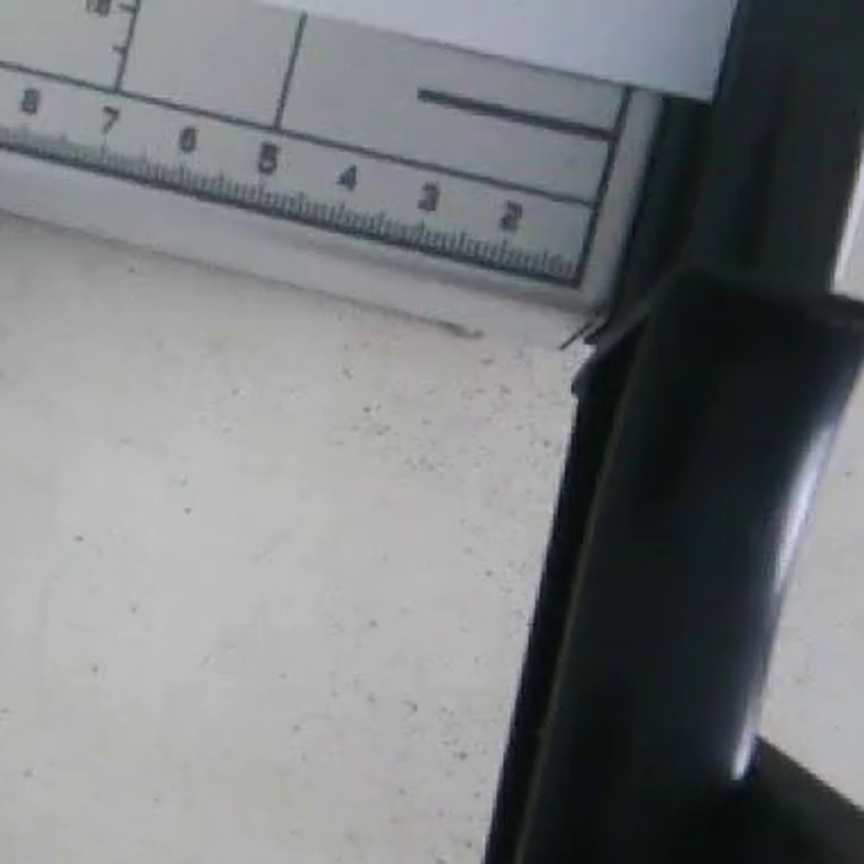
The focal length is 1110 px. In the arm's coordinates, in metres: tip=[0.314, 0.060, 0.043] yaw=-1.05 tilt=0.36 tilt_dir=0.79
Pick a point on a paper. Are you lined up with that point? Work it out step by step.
Paper: pixel (665, 46)
Spot straight below the gripper: (366, 697)
Offset right in the image ≈ 0.036 m
Offset up in the image ≈ 0.084 m
Image right, in the arm's axes = (cos(yaw), sin(yaw)) = (cos(-1.05), sin(-1.05)) = (0.498, -0.867)
Image up, in the arm's axes = (-sin(yaw), cos(yaw)) = (0.867, 0.498)
Move = offset right × image right + offset up × image up = 0.036 × (0.498, -0.867) + 0.084 × (0.867, 0.498) = (0.091, 0.011) m
Target = tip + move = (0.314, 0.060) + (0.091, 0.011) = (0.405, 0.071) m
Length of the move = √(0.091² + 0.011²) = 0.092 m
Lined up (within 0.02 m)? 0.092 ≥ 0.02, so no
